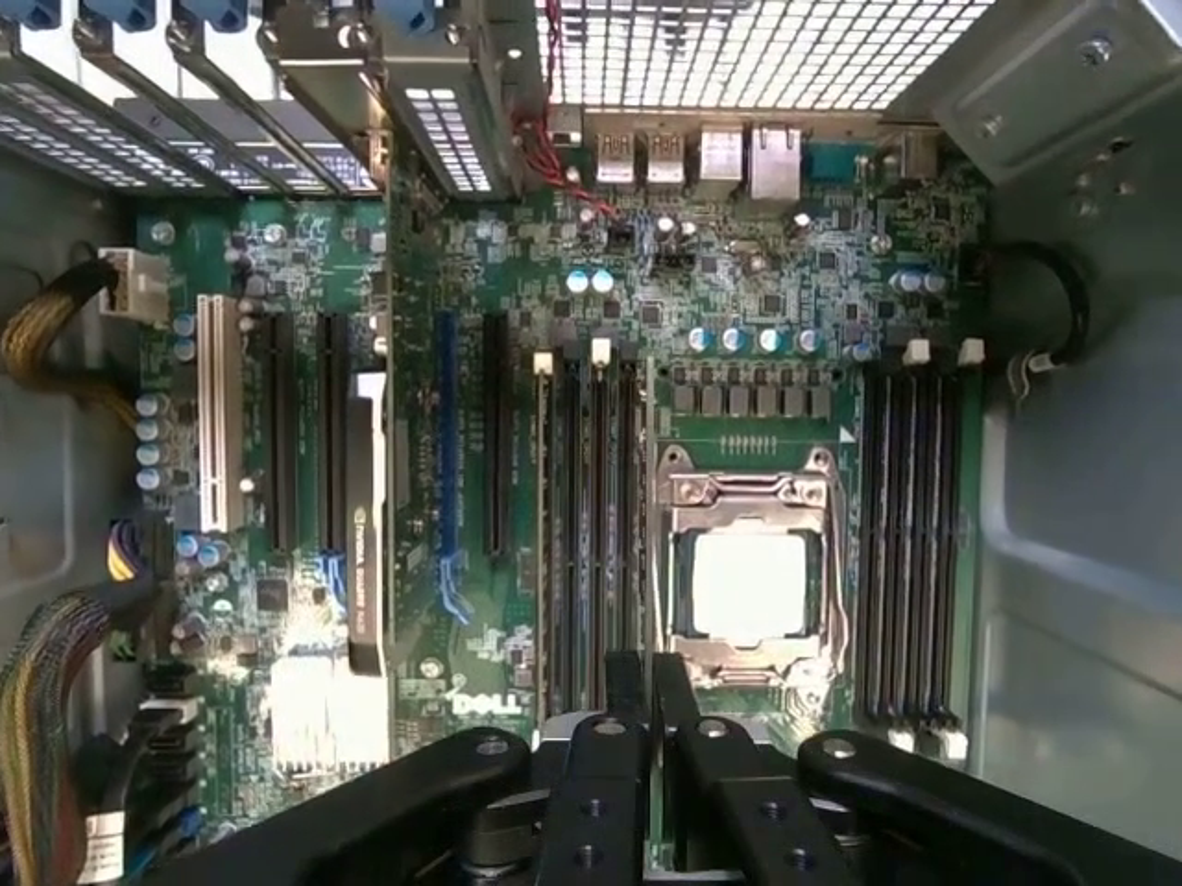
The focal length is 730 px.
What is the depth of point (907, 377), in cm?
27.3
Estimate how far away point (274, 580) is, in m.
0.278
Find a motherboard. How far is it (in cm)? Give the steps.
Position in the image: (466, 451)
Opposite edges: (167, 520), (977, 446)
Apparent span = sqrt((977 - 167)^2 + (520 - 446)^2) = 813 px
Actual span ≈ 31.0 cm
Distance from the camera = focal length * actual span / apparent span = 730 * 31.0 / 813 = 27.8 cm
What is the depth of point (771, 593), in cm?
27.5
